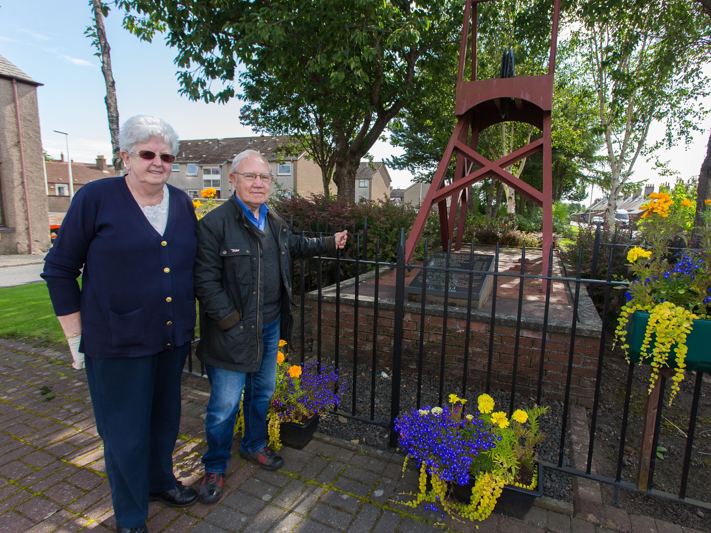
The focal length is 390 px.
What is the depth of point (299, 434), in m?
2.705
